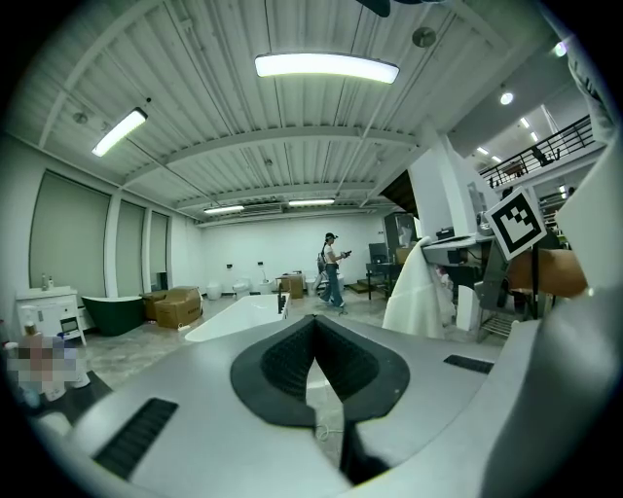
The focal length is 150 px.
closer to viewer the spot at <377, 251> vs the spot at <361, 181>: spot at <361, 181>
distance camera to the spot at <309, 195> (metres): 4.28
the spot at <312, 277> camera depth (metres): 4.84
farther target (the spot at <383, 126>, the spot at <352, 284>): spot at <352, 284>
